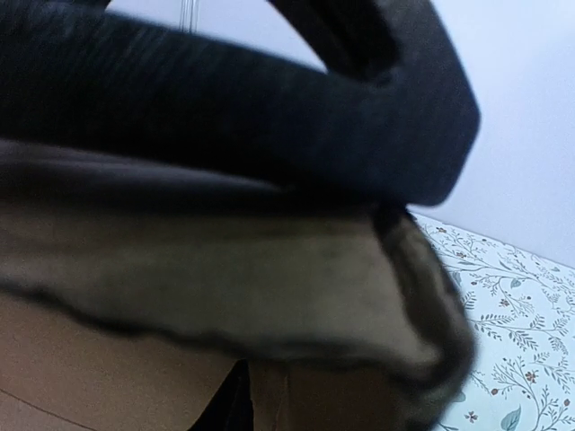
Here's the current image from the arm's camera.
depth at the spot at pixel (482,343) ... 23 cm
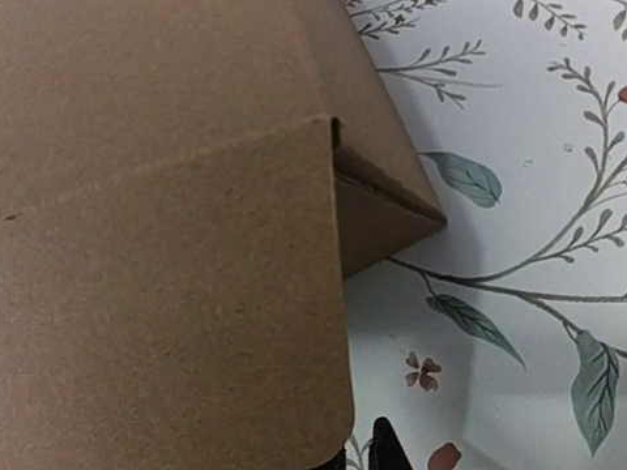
depth at the spot at pixel (157,303) ... 7 cm
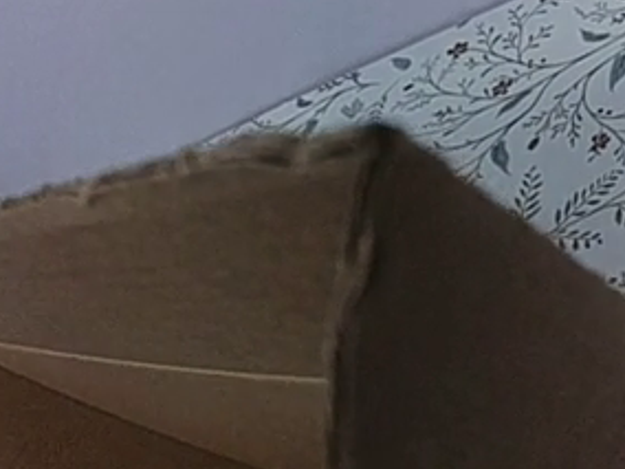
depth at the spot at pixel (535,194) ... 43 cm
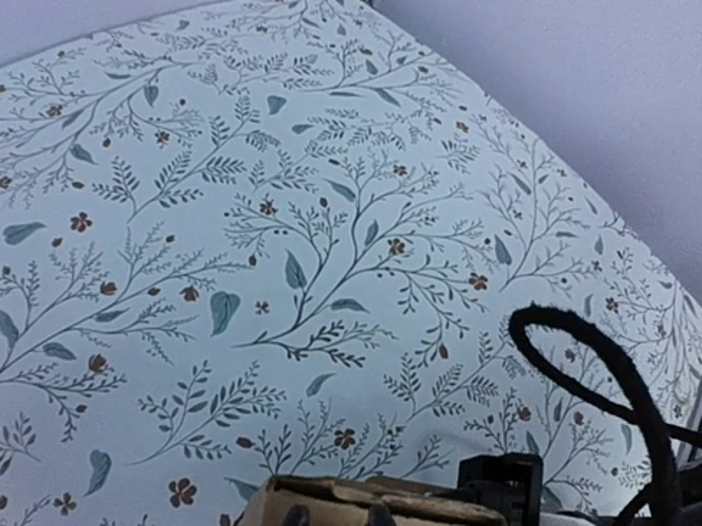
depth at the spot at pixel (32,464) ... 22 cm
